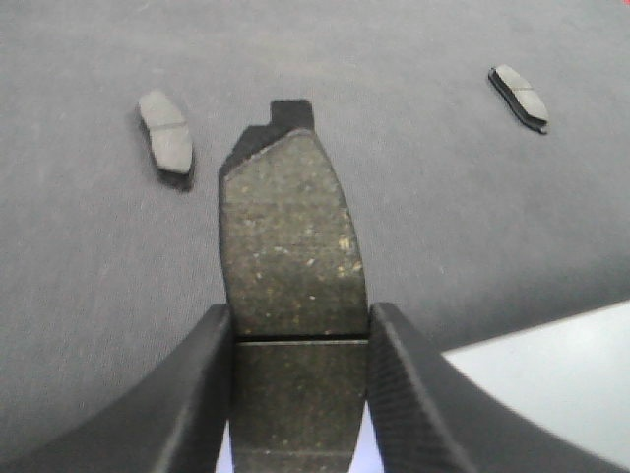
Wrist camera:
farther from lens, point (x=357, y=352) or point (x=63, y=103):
Point (x=63, y=103).
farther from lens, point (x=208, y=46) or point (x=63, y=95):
Point (x=208, y=46).
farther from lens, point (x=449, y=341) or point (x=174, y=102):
Point (x=174, y=102).
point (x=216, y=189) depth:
0.388 metres.
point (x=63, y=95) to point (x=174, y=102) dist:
0.093 metres.
